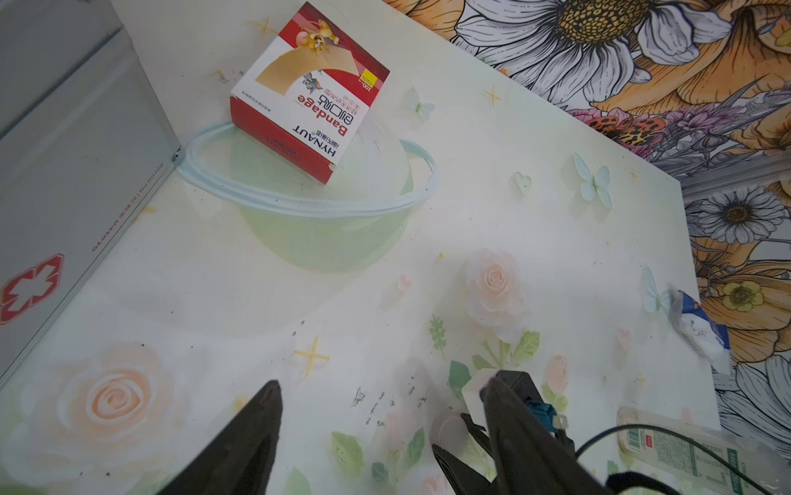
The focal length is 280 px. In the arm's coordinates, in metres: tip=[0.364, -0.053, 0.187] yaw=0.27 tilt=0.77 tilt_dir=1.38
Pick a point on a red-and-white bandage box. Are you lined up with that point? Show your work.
Red-and-white bandage box: at (307, 99)
Going straight down, the gripper lands at: (309, 336)
Error right in the image ~ -0.019 m
Error up in the image ~ 0.201 m
Image right, in the arm's axes = (cos(yaw), sin(yaw)) = (cos(0.27), sin(0.27)) = (0.964, 0.267)
Image up, in the arm's axes = (-sin(yaw), cos(yaw)) = (-0.267, 0.964)
Move = error right * image right + error up * image up = -0.019 * (0.964, 0.267) + 0.201 * (-0.267, 0.964) = (-0.072, 0.189) m
Goal = tip + move = (0.364, -0.053) + (-0.072, 0.189) = (0.292, 0.136) m
Length of the move = sqrt((-0.072)**2 + 0.189**2) = 0.202 m
Lined up (within 0.02 m)? 0.202 >= 0.02, so no
